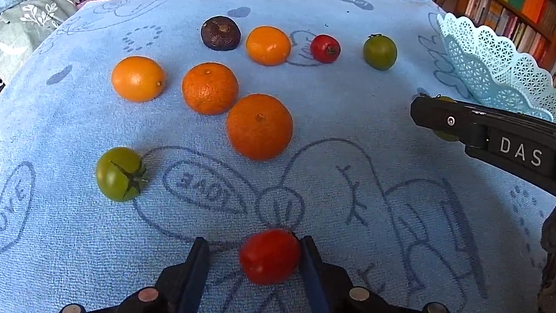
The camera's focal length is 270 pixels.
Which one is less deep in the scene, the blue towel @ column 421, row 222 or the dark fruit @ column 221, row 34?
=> The blue towel
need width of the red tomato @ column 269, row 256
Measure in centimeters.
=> Approximately 2.7 cm
